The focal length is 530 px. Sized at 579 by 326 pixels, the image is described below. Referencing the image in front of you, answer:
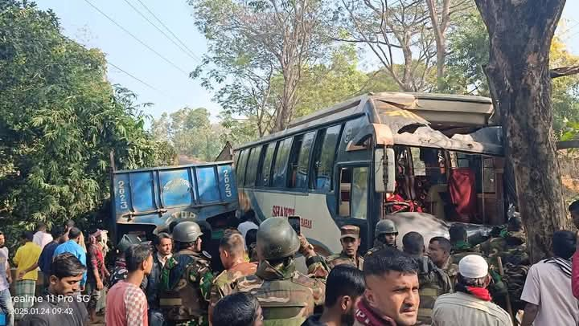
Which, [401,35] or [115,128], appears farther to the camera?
[401,35]

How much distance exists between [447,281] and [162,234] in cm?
280

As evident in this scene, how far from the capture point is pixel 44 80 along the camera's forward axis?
42.3ft

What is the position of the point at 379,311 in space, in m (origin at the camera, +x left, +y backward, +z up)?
(-0.37, -2.22, -0.62)

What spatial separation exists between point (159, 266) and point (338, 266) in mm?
2781

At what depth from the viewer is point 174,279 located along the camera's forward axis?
4.04 m

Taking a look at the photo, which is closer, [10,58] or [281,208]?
[281,208]

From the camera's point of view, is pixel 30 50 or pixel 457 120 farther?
pixel 30 50

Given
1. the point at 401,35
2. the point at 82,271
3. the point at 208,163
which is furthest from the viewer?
the point at 401,35

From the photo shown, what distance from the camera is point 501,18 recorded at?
5504mm

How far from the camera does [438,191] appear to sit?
787 centimetres

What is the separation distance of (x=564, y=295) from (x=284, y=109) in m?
20.9

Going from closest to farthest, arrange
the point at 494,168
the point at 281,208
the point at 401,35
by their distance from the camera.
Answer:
the point at 494,168 < the point at 281,208 < the point at 401,35

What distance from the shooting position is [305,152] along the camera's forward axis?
930 cm

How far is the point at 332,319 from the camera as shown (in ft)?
8.26

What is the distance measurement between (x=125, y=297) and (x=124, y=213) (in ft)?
25.9

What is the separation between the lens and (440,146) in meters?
6.12

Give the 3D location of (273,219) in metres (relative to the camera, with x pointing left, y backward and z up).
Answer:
(0.09, -3.07, -0.33)

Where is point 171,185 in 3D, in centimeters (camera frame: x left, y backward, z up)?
(254, -1151, -48)

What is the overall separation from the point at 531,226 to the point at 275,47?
828 inches

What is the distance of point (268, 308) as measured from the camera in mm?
2809

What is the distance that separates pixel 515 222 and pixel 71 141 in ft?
30.1

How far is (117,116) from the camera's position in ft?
41.3
